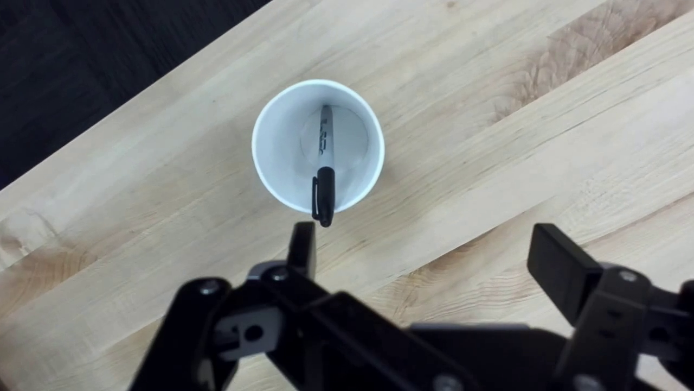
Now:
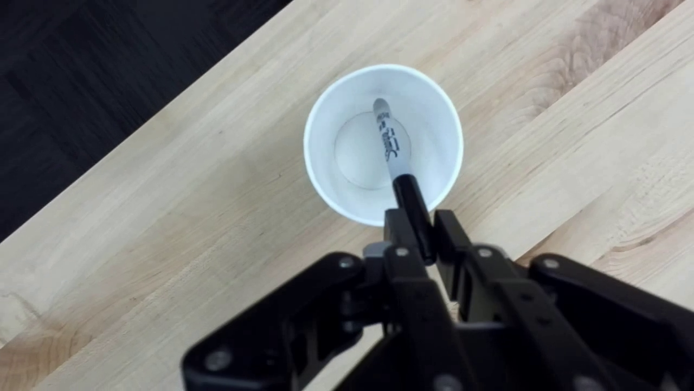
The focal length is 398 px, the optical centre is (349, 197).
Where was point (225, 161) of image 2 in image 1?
[216, 127]
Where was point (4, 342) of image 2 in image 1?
[28, 251]
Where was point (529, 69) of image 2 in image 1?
[496, 78]
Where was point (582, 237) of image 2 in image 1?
[521, 235]
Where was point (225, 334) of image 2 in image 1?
on the gripper
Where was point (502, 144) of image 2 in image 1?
[461, 143]
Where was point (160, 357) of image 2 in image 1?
[150, 282]
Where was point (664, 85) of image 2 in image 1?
[622, 108]
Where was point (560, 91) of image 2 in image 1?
[522, 102]
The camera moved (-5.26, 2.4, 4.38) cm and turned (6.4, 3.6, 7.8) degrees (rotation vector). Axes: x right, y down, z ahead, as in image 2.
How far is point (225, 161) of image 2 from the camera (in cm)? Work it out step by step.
Same point in image 1: (216, 127)
Lens distortion: small
With the camera's turn undone = (216, 127) rotated by (-6.4, -3.6, -7.8) degrees = (184, 191)
Shift in x = 184 - 225 = -41 px
Pixels from centre = 184 - 349 = -165 px
Depth = (focal length * move right - pixels from centre * move ahead) / shift = (398 * (-5.26) - (-165) * 4.38) / (-41) = (-2093.48 - (-722.7)) / (-41) = -1370.78 / (-41) = 33.4 cm
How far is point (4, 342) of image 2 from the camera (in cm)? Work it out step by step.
Same point in image 1: (28, 251)
Lens distortion: small
With the camera's turn undone = (28, 251) rotated by (-6.4, -3.6, -7.8) degrees = (-11, 351)
Shift in x = -11 - 4 = -15 px
Pixels from centre = -11 - 349 = -360 px
Depth = (focal length * move right - pixels from centre * move ahead) / shift = (398 * (-5.26) - (-360) * 4.38) / (-15) = (-2093.48 - (-1576.8)) / (-15) = -516.68 / (-15) = 34.4 cm
